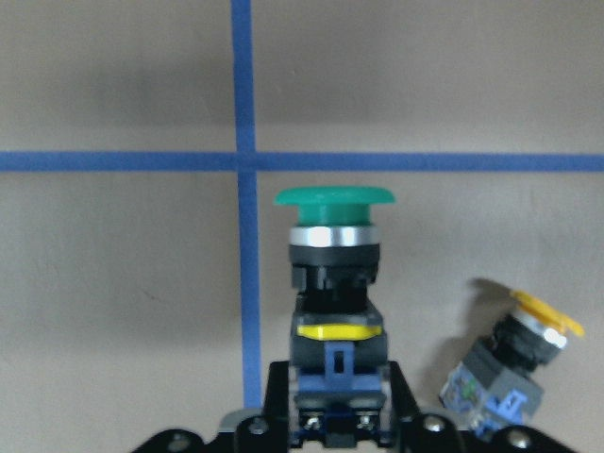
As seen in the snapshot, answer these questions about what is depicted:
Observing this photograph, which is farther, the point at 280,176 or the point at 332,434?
the point at 280,176

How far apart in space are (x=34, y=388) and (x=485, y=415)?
0.235 m

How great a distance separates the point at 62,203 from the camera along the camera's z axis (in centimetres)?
22.3

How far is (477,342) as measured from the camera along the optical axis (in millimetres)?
248

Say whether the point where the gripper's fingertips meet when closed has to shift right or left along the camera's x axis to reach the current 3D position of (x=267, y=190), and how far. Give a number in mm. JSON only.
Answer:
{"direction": "left", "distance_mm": 32}

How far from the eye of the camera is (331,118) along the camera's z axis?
23.2 cm

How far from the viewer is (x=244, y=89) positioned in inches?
8.88

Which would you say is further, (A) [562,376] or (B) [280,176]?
(A) [562,376]

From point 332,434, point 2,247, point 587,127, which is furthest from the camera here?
point 587,127

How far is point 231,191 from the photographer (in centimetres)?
23.0

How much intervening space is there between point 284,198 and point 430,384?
0.513 feet

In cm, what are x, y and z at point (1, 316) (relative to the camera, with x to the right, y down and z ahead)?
(-15.8, 4.7, 22.5)

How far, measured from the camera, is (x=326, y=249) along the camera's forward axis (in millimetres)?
134

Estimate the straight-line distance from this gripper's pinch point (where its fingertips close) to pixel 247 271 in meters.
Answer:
0.093

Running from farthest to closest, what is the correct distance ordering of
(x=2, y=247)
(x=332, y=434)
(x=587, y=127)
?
(x=587, y=127) → (x=2, y=247) → (x=332, y=434)

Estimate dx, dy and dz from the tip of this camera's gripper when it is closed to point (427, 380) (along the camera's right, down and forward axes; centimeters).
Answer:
(5.8, 3.0, 9.0)

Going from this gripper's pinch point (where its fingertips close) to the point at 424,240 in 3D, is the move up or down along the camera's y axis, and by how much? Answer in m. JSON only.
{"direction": "up", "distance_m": 0.051}

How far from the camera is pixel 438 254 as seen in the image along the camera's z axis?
0.245m

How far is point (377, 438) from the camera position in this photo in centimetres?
13.1

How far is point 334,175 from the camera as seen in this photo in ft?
0.770

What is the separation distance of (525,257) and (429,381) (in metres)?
0.090

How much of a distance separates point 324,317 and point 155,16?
0.177m

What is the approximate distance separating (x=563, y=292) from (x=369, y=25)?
0.188 metres

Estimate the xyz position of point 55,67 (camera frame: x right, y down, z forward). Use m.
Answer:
(-0.125, -0.079, 0.216)

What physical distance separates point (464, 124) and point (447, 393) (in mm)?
149

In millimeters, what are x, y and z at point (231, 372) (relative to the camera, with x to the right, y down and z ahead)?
(-41, 80, 239)

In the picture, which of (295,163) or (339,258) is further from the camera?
(295,163)
